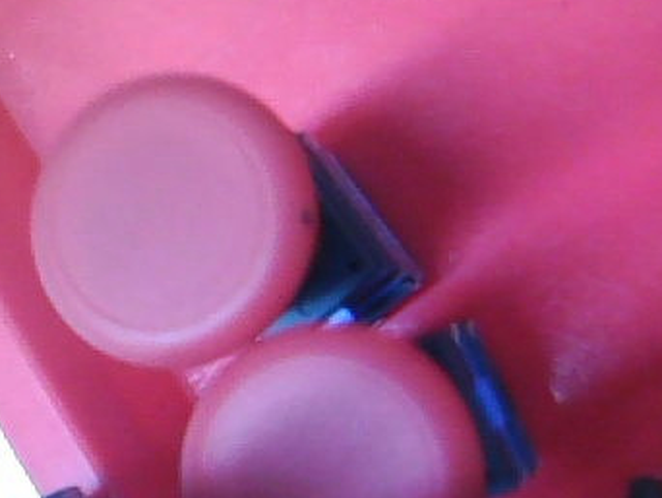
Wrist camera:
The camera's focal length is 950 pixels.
1. With pixel (x=246, y=374) as zero, what's the depth of pixel (x=488, y=22)?
A. 13.3 centimetres
B. 24.2 centimetres
C. 7.3 centimetres
D. 44.2 centimetres
C
2. What's the distance to pixel (x=91, y=274) from the camera position?
A. 12.5 centimetres
B. 21.9 centimetres
A
3. Quick sanity check: pixel (x=122, y=462) more than 24 centimetres out from the camera?
A. No
B. Yes
A
4. How far does the camera sit from pixel (x=210, y=138)?
A. 22.8 centimetres
B. 6.5 centimetres
C. 12.2 centimetres
D. 3.5 centimetres
C
5. Nearer to camera: pixel (x=511, y=295), or pixel (x=103, y=245)?
A. pixel (x=103, y=245)
B. pixel (x=511, y=295)
A
